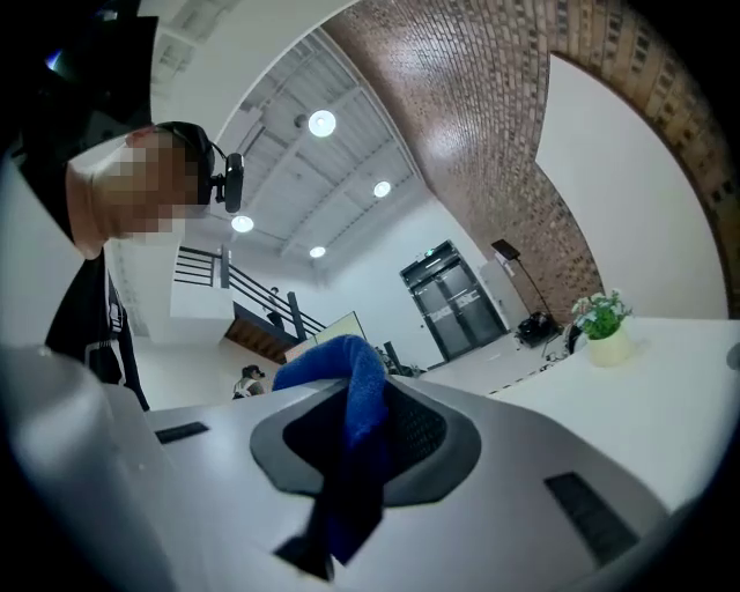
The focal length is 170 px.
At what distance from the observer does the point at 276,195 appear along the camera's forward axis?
436.4cm

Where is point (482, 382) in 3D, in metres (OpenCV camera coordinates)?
(1.779, 1.424, 2.319)

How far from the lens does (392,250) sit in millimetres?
5870

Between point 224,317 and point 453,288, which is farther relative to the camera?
point 453,288

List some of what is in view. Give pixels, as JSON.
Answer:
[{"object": "cloth", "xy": [346, 371]}]

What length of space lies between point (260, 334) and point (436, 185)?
584.1 centimetres

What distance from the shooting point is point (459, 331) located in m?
4.642

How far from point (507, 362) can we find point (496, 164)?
9.729 ft

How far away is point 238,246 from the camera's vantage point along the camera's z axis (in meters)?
4.658

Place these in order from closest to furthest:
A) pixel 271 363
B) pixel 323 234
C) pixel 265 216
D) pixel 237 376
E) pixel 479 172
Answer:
1. pixel 479 172
2. pixel 237 376
3. pixel 271 363
4. pixel 265 216
5. pixel 323 234

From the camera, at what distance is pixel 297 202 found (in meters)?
4.913

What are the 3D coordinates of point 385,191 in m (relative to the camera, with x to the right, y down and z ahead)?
(0.455, -3.100, 4.893)

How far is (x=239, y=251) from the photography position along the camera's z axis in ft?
15.184

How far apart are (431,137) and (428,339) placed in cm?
491.1

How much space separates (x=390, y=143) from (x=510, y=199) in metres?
4.276

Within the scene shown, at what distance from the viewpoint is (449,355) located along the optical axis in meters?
4.678

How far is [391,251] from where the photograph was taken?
587.7 cm

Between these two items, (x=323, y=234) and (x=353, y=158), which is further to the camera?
(x=323, y=234)
